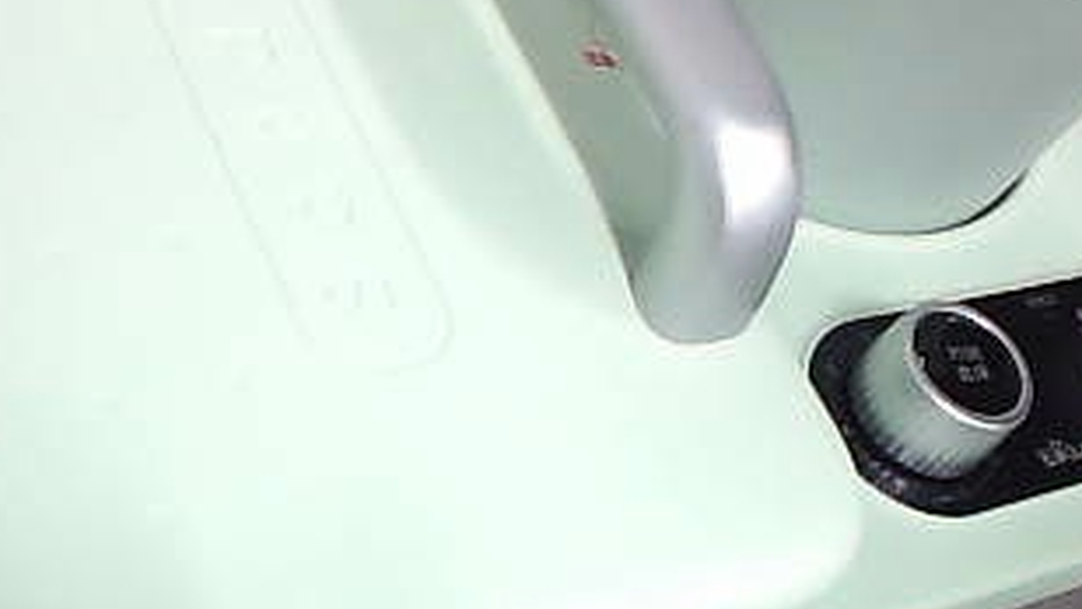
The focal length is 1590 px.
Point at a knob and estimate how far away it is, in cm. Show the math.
Pixel: (943, 386)
Edges: (882, 449), (1001, 331)
Apparent span = sqrt((1001 - 882)**2 + (449 - 331)**2) = 168 px
Actual span ~ 3.7 cm
Distance = focal length * actual span / apparent span = 1590 * 3.7 / 168 = 35.0 cm
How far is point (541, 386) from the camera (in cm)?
26.8
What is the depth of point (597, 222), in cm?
29.4
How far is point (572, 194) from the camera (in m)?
0.29
